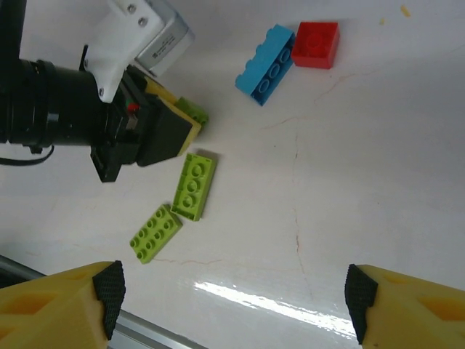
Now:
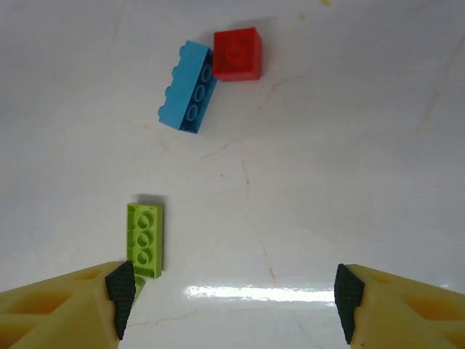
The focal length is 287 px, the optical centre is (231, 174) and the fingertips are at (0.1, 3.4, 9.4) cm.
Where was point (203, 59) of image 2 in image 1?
[285, 42]
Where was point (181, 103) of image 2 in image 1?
[256, 76]
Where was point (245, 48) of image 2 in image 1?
[324, 40]
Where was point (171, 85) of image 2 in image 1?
[253, 59]
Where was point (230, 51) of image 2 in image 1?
[310, 40]
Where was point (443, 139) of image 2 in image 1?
out of view
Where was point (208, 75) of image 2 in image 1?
[285, 57]
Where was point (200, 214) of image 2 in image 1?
[247, 175]
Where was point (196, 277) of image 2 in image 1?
[228, 230]
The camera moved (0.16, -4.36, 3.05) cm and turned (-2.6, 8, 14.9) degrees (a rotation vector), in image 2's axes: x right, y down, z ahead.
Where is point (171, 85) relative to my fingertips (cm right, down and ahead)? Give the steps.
Same point in image 1: (253, 59)
Lens distortion: small
With the camera's turn undone = (253, 59) rotated by (2.6, -8, -14.9) degrees = (180, 46)
Shift in y = 46 - 85 = -39 px
Pixels from centre = 46 - 174 = -128 px
Depth = (focal length * move down - pixels from centre * move ahead) / shift = (287 * (-4.36) - (-128) * 3.05) / (-39) = (-1251.32 - (-390.4)) / (-39) = -860.92 / (-39) = 22.1 cm
Right of the camera = (x - centre x) * depth / focal length = (171 - 231) * 22.1 / 287 = -4.6 cm
Down from the camera = (y - centre y) * depth / focal length = (85 - 174) * 22.1 / 287 = -6.9 cm
From the fingertips = (right, down, depth) - fingertips = (-4.6, -6.9, 22.1) - (0.1, 3.4, 9.4) = (-4.7, -10.3, 12.7) cm
Between the fingers? no
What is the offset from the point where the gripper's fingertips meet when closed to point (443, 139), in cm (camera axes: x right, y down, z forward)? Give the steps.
Same point in image 1: out of view, so can't triangulate
Depth ~ 18.3 cm
Right of the camera ~ 13.8 cm
Down from the camera ~ -2.3 cm
From the fingertips = (right, down, depth) - fingertips = (13.8, -2.3, 18.3) - (0.1, 3.4, 9.4) = (13.7, -5.7, 8.9) cm
Between the fingers? no
